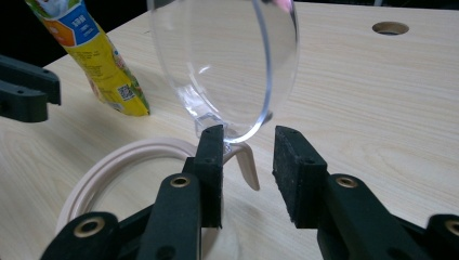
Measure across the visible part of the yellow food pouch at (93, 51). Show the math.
Physical size ≈ 4.3 cm
Edge pixels: (78, 63), (109, 40)
Size in pixels = √((109 − 78)² + (63 − 40)²) = 39 px
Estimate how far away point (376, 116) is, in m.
0.25
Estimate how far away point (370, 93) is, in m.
0.28
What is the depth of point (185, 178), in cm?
7.2
